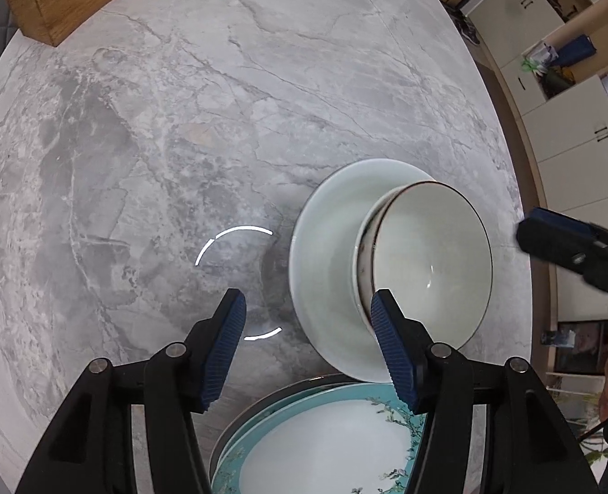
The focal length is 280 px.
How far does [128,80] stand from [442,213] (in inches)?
11.74

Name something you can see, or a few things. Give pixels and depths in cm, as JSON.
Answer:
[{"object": "larger pale bowl", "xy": [329, 233], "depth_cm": 17.9}, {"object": "marble table", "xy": [180, 115], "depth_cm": 20.6}]

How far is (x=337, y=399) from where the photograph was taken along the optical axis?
187 millimetres

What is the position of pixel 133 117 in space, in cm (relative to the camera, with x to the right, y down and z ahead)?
(-15.1, -10.9, 19.3)

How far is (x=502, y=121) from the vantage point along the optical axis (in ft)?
5.397

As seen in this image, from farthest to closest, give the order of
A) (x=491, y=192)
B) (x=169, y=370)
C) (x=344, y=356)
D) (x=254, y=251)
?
1. (x=491, y=192)
2. (x=254, y=251)
3. (x=344, y=356)
4. (x=169, y=370)

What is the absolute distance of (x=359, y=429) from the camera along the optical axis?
0.219m

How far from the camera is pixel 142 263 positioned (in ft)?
0.610

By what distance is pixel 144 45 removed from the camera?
0.655ft

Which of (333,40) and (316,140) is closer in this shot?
(316,140)

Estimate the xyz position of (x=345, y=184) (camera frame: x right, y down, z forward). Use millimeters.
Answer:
(27, -41, 179)

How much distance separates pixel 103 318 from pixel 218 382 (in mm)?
156

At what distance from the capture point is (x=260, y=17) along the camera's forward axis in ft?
0.796

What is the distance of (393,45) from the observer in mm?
299

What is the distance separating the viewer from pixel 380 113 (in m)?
0.269

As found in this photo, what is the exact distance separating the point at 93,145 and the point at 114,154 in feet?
0.083

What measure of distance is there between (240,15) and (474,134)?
1.140 feet

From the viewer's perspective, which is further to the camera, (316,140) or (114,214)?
(316,140)
